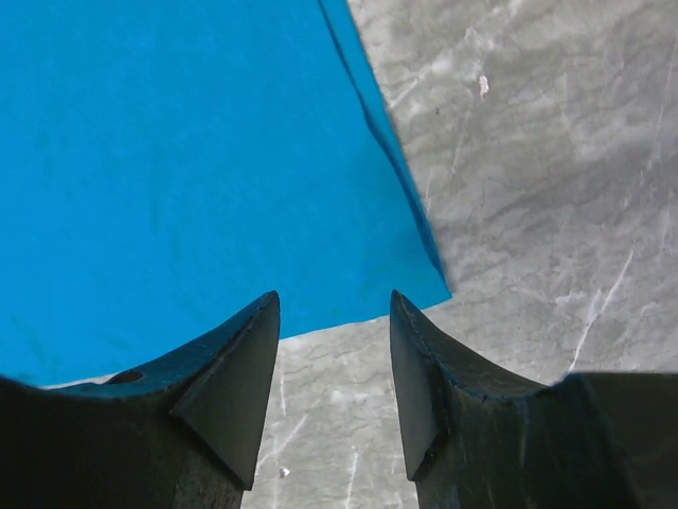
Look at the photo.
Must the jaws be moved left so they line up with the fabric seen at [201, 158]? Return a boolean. True
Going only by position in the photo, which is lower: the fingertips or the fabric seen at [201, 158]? The fingertips.
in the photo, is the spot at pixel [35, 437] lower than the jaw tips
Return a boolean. True.
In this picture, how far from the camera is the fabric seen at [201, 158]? 21.3cm.
